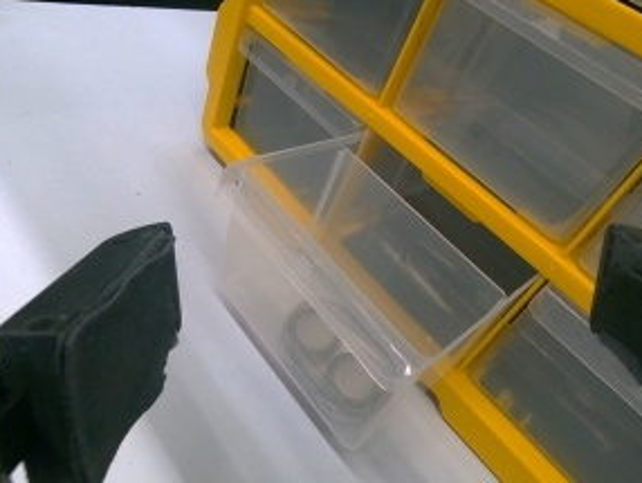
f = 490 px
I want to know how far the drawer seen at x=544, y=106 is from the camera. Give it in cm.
About 21.1 cm from the camera.
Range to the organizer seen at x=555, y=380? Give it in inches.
I'd estimate 9.2 in.
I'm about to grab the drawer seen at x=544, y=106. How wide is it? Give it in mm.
Just about 79 mm.
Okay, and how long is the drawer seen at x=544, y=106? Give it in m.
close to 0.111 m
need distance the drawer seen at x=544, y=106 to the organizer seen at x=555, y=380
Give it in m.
Just about 0.130 m.
